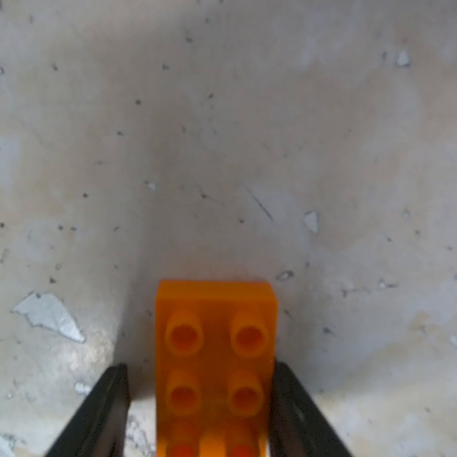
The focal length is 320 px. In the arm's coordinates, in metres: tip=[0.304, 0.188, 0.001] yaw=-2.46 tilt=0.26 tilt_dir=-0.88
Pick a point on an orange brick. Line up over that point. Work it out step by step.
Orange brick: pixel (215, 341)
Where the gripper would land: (185, 383)
Error right in the picture ≈ 0.008 m
Error up in the picture ≈ 0.024 m
Picture right, in the arm's axes = (cos(yaw), sin(yaw)) = (cos(-2.46), sin(-2.46)) = (-0.777, -0.630)
Picture up, in the arm's axes = (-sin(yaw), cos(yaw)) = (0.630, -0.777)
Move = error right × picture right + error up × picture up = 0.008 × (-0.777, -0.630) + 0.024 × (0.630, -0.777) = (0.009, -0.024) m
Target = tip + move = (0.304, 0.188) + (0.009, -0.024) = (0.313, 0.164) m
Distance to move = √(0.009² + (-0.024)²) = 0.026 m
Lined up before the move (within 0.02 m)? 0.026 ≥ 0.02, so no
